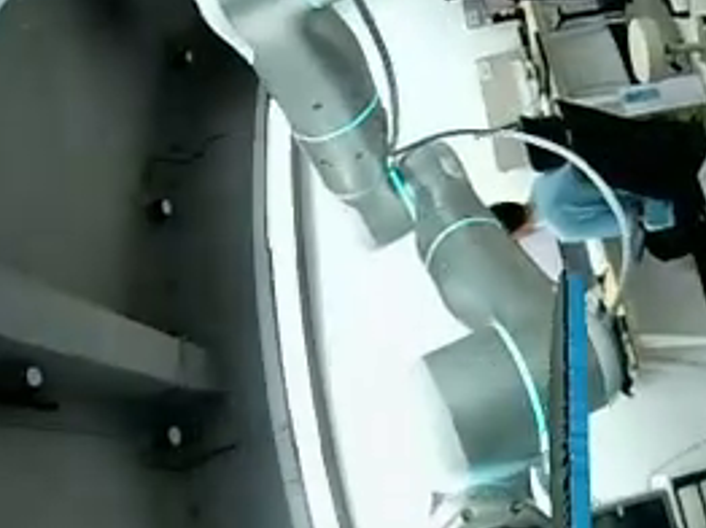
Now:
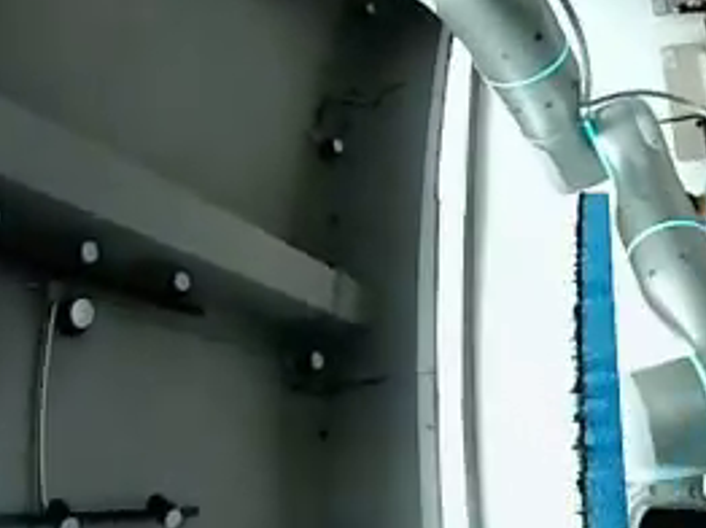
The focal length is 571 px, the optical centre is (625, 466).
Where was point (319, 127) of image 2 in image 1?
[147, 190]
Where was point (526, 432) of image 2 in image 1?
[390, 469]
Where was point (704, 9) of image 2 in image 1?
[518, 16]
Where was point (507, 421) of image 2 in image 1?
[369, 462]
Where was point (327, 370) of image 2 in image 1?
[186, 444]
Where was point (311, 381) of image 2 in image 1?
[170, 457]
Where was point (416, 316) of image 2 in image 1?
[263, 372]
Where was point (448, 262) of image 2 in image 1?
[286, 311]
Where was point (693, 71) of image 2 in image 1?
[508, 79]
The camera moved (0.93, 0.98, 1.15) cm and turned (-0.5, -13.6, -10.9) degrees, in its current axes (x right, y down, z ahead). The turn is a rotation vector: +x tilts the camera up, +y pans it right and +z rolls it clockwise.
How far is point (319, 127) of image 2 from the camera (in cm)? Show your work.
In image 1: (147, 190)
Lens distortion: too large to triangulate
Estimated depth ≈ 276.4 cm
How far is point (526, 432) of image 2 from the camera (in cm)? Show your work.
In image 1: (390, 469)
Lens distortion: too large to triangulate
Estimated depth ≈ 325.9 cm
